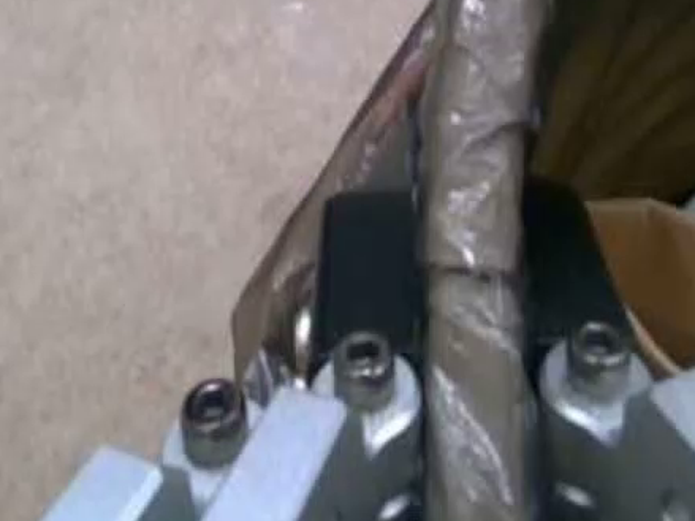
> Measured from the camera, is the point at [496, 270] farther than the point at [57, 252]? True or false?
False
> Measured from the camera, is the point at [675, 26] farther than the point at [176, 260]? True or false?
False
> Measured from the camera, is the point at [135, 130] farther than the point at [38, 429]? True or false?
True
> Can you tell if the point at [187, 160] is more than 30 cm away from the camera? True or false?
True
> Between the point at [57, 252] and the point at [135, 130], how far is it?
12.3 cm
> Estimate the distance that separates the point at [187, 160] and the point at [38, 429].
22.9 cm
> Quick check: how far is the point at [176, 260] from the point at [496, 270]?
61.2 cm
